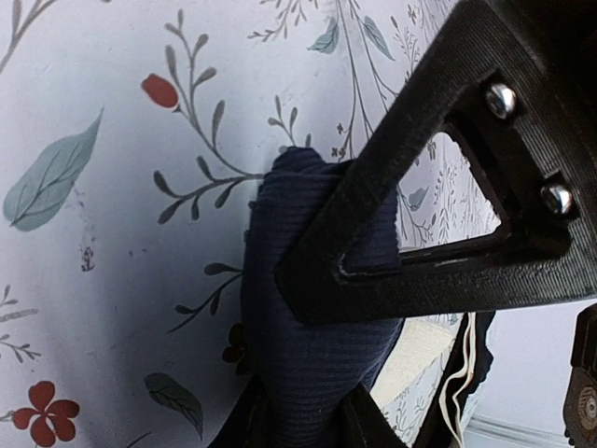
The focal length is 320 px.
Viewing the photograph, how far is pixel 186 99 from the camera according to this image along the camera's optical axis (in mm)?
75

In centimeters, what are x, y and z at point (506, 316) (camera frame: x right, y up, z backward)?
(41.7, -19.2, -53.1)

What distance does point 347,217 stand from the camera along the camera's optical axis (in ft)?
0.22

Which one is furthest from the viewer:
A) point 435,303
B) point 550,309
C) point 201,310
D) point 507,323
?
point 507,323

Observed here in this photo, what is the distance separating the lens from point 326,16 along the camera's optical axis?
112 mm

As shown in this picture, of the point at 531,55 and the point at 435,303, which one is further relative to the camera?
the point at 435,303

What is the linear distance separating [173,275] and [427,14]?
0.25m

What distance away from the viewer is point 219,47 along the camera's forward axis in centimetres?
8.0

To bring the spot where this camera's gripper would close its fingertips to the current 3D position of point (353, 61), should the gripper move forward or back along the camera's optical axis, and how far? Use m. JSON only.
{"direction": "forward", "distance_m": 0.033}

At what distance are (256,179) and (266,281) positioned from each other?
0.03 m

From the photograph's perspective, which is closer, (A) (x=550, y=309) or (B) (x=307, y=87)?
(B) (x=307, y=87)

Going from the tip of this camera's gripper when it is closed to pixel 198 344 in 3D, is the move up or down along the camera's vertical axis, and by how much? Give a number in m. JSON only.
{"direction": "up", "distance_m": 0.018}

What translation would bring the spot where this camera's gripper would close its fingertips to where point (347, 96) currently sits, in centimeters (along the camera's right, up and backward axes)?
(1.8, 10.4, -3.1)

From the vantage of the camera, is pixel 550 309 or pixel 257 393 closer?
pixel 257 393

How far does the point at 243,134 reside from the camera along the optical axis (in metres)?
0.09

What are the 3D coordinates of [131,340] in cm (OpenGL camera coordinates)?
(-4.2, -3.0, -6.8)

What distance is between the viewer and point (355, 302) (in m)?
0.07

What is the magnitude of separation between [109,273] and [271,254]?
4.0 centimetres

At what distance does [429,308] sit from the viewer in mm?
61

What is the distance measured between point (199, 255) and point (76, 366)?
0.04m

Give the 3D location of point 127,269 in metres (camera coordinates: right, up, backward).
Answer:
(-0.041, -0.011, -0.067)

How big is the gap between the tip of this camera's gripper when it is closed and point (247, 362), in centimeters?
2.0

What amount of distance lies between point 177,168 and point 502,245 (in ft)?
0.29

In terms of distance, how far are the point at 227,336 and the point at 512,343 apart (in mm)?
667

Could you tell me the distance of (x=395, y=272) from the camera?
0.07 m

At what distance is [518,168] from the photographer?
0.170 feet

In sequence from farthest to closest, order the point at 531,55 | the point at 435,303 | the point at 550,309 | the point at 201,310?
the point at 550,309 → the point at 201,310 → the point at 435,303 → the point at 531,55
